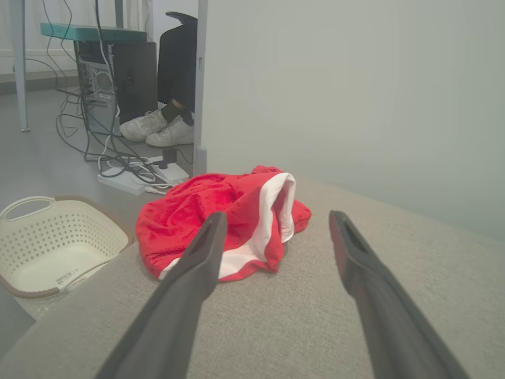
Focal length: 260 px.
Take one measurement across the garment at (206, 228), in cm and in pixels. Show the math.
Real size ≈ 19.6 cm
Edges: (138, 239), (310, 213)
Size in the image = √((310 − 138)² + (239 − 213)²) = 174 px
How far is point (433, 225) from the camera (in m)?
0.42
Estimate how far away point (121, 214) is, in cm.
90.7
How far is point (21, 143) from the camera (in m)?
1.18
